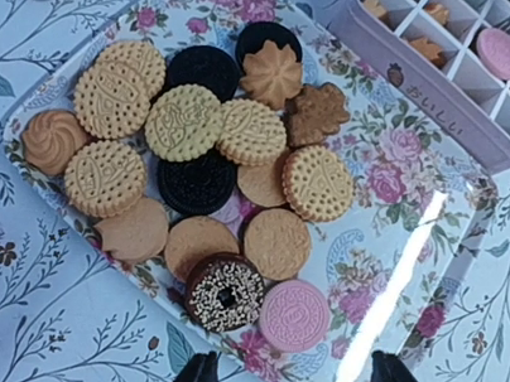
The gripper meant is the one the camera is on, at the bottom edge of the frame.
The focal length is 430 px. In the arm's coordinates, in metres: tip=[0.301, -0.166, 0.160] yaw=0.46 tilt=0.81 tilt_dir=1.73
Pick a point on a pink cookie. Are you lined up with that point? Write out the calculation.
Pink cookie: pixel (296, 315)
Spot straight below the gripper: (222, 328)
Offset right in the picture ≈ 0.046 m
Offset up in the picture ≈ 0.006 m
Picture right, in the arm's axes = (cos(yaw), sin(yaw)) = (cos(0.46), sin(0.46)) = (0.896, 0.444)
Picture up, in the arm's axes = (-sin(yaw), cos(yaw)) = (-0.444, 0.896)
Move = offset right × picture right + offset up × picture up = 0.046 × (0.896, 0.444) + 0.006 × (-0.444, 0.896) = (0.039, 0.026) m
New position = tip + move = (0.301, -0.166) + (0.039, 0.026) = (0.340, -0.140) m
Length of the move = √(0.039² + 0.026²) = 0.047 m
Lined up (within 0.02 m)? 0.047 ≥ 0.02, so no
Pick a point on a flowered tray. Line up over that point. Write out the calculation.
Flowered tray: pixel (389, 262)
Spot straight below the gripper: (222, 328)
Offset right in the picture ≈ 0.113 m
Offset up in the picture ≈ 0.039 m
Picture right, in the arm's axes = (cos(yaw), sin(yaw)) = (cos(0.46), sin(0.46)) = (0.896, 0.444)
Picture up, in the arm's axes = (-sin(yaw), cos(yaw)) = (-0.444, 0.896)
Move = offset right × picture right + offset up × picture up = 0.113 × (0.896, 0.444) + 0.039 × (-0.444, 0.896) = (0.084, 0.085) m
New position = tip + move = (0.301, -0.166) + (0.084, 0.085) = (0.385, -0.081) m
Length of the move = √(0.084² + 0.085²) = 0.120 m
Lined up to begin with (within 0.02 m)? 0.120 ≥ 0.02, so no
